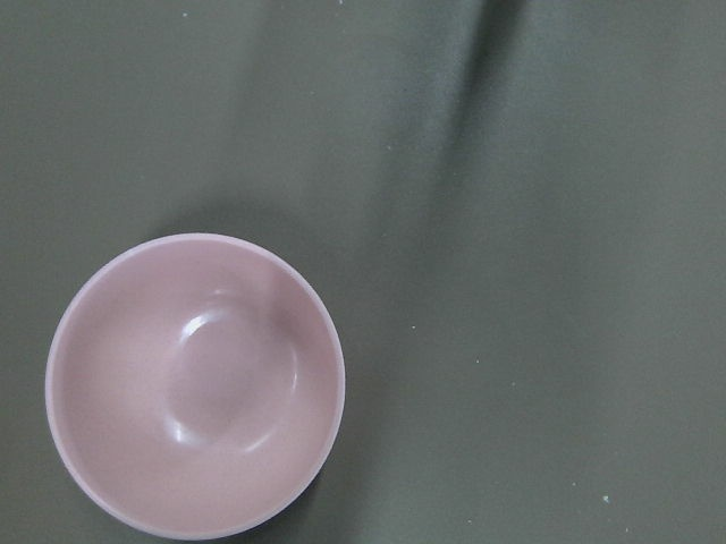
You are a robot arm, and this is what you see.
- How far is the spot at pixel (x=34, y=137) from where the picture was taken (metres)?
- From the lens, the spot at pixel (x=34, y=137) is about 0.302 metres away.
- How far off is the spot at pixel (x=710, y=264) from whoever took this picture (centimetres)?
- Looking through the camera, the spot at pixel (x=710, y=264) is about 28.7 centimetres away.
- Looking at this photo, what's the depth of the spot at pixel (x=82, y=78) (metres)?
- From where the picture was taken, the spot at pixel (x=82, y=78) is about 0.304 metres away.
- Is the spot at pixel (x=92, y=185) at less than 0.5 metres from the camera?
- yes
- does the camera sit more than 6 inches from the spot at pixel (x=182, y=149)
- yes
